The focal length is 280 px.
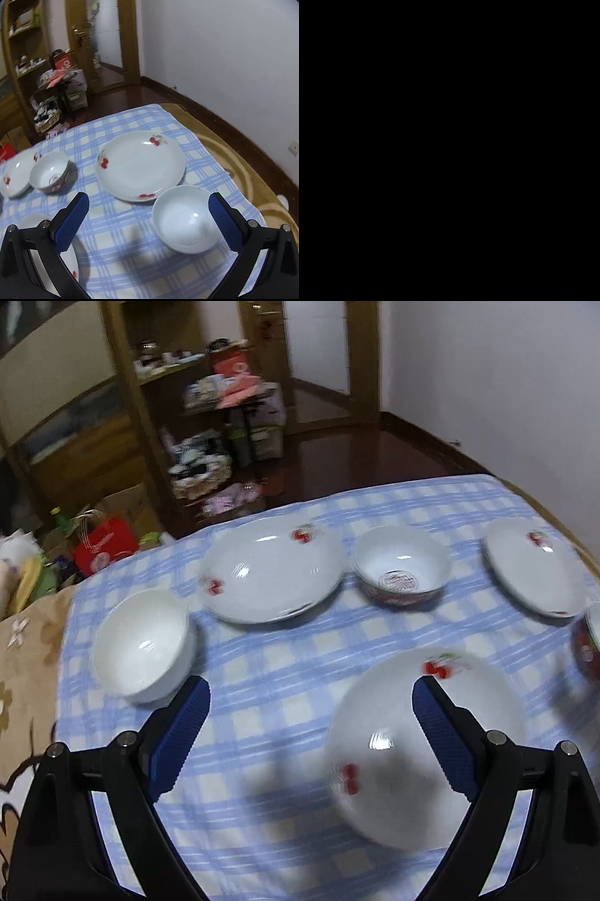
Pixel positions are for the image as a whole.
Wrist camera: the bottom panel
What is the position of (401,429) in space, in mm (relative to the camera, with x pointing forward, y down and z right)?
(1688, -1237, 712)

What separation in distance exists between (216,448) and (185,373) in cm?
43.8

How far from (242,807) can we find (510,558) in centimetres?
44.6

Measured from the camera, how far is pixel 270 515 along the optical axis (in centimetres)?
44.5

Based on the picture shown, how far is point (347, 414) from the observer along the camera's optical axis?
174.8 centimetres

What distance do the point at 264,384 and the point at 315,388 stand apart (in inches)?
34.07

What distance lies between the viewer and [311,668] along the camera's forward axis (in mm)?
272

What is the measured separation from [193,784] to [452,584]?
0.365 m

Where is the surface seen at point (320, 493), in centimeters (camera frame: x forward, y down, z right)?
(124.7, -49.6, 9.2)

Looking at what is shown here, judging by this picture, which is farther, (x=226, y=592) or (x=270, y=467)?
(x=270, y=467)

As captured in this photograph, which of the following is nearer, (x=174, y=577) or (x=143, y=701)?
(x=143, y=701)

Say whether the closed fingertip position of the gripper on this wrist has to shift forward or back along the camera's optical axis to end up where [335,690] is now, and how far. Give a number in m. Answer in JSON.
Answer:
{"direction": "forward", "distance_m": 0.129}

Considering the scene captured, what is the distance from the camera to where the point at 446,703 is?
8.3 centimetres

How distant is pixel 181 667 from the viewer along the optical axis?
262mm

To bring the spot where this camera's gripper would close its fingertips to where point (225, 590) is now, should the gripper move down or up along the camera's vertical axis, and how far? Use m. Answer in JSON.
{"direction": "up", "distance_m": 0.048}

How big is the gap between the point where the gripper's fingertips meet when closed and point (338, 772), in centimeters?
12.7

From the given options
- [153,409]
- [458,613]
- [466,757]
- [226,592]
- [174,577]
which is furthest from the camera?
[153,409]

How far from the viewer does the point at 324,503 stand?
0.431 meters

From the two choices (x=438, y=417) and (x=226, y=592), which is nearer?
(x=226, y=592)

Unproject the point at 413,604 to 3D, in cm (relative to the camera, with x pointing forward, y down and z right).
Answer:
(28.2, 0.3, 11.9)

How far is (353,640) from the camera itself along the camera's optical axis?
0.277m

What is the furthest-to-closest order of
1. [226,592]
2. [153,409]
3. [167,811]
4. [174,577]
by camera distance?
1. [153,409]
2. [174,577]
3. [226,592]
4. [167,811]

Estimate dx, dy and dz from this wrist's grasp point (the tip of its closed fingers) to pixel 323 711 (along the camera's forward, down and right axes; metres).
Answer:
(0.120, 0.068, 0.016)

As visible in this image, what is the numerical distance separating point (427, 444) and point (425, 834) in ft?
6.405

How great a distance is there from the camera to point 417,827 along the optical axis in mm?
168

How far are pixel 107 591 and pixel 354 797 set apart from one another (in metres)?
0.442

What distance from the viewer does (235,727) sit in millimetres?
252
